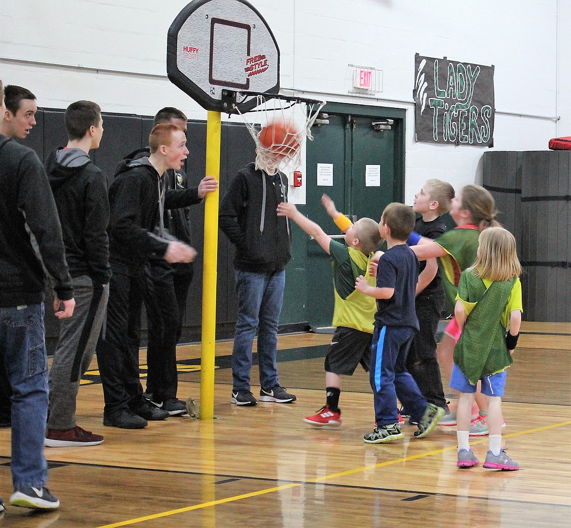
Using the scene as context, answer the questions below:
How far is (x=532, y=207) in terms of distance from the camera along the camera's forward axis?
2059 cm

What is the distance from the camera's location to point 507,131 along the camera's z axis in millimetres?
22032

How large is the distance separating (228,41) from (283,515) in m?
4.46

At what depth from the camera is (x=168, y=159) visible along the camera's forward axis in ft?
30.1

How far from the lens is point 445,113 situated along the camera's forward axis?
20440 millimetres

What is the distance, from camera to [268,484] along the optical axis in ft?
22.4

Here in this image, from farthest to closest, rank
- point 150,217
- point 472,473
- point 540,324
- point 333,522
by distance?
point 540,324
point 150,217
point 472,473
point 333,522

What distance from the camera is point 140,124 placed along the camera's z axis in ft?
48.7

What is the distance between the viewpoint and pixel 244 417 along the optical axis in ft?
31.4

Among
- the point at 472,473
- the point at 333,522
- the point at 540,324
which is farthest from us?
the point at 540,324

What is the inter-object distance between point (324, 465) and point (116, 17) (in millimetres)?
8179

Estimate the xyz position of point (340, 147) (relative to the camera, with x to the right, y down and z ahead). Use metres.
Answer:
(0.66, -1.39, 18.48)

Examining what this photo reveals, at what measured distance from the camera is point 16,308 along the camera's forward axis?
19.4ft

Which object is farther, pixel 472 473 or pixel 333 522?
pixel 472 473

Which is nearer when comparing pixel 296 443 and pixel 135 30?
pixel 296 443

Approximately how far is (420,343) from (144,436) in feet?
5.84

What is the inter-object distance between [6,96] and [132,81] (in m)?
5.96

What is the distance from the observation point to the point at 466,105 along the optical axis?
68.5ft

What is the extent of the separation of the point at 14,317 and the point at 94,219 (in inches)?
80.2

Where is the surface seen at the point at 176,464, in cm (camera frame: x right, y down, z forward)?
(-52, 96, 742)

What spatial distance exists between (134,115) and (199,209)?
55.2 inches

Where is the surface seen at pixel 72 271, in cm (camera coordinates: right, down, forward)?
(-110, 4, 802)

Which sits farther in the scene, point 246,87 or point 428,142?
point 428,142
